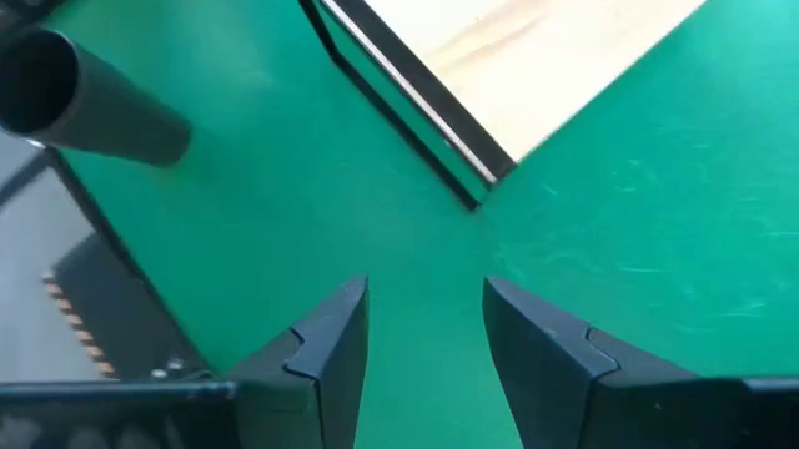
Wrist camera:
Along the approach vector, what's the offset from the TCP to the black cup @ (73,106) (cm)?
18.2 cm.
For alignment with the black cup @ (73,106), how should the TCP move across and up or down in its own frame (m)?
0.228 m to the left and 0.036 m up.
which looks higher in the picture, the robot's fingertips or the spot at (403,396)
The robot's fingertips.
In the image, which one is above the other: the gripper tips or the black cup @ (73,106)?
The black cup @ (73,106).
